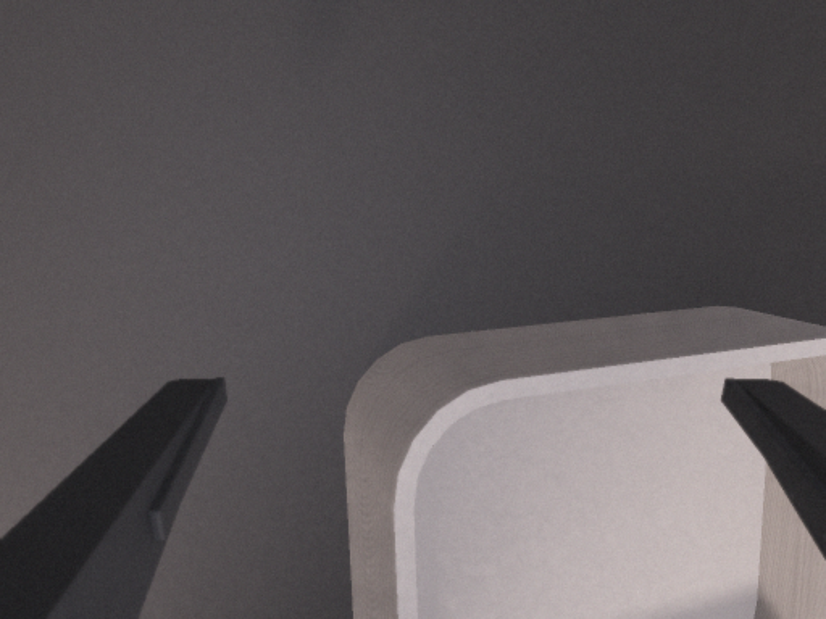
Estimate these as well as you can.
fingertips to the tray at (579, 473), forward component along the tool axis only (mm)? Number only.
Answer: 80
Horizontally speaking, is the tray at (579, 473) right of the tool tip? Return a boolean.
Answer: True
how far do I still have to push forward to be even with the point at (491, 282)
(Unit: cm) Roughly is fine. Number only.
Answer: 9
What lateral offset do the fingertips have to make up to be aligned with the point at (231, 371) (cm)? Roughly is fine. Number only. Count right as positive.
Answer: -6
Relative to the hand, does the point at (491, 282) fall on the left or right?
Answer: right
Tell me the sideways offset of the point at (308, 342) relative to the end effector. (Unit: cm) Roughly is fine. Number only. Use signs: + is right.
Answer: -4
